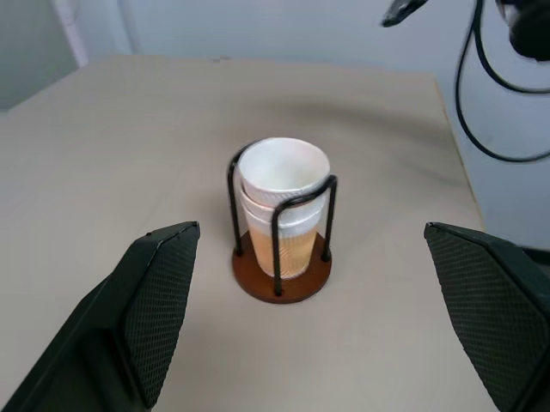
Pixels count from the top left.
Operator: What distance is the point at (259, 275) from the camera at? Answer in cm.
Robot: About 33.3 cm.
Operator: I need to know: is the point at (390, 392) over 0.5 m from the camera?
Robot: No.
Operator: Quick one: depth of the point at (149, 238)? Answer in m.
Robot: About 0.079 m.
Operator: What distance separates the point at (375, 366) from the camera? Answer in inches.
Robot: About 10.8 in.
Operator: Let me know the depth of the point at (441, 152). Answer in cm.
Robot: About 48.6 cm.
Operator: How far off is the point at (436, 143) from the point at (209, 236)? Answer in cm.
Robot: About 36.2 cm.
